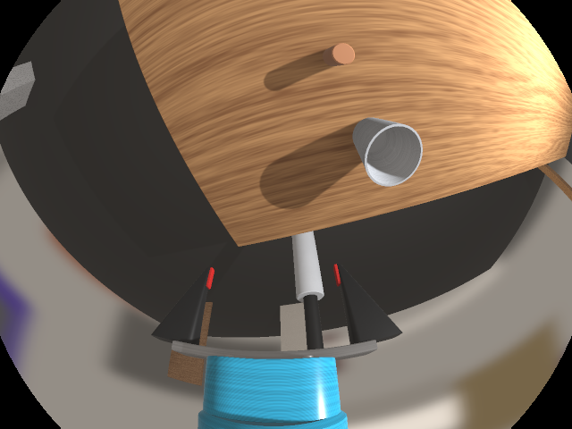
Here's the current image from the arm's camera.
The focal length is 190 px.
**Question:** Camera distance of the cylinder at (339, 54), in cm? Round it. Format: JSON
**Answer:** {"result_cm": 16}

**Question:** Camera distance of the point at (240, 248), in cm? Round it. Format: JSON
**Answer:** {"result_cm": 172}

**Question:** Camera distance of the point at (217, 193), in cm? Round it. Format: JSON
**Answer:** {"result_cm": 33}

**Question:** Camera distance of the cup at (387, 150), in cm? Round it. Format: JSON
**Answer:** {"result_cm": 27}

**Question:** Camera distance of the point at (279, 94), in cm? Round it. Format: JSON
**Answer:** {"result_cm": 23}

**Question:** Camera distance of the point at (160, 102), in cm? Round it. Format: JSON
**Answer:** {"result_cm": 22}

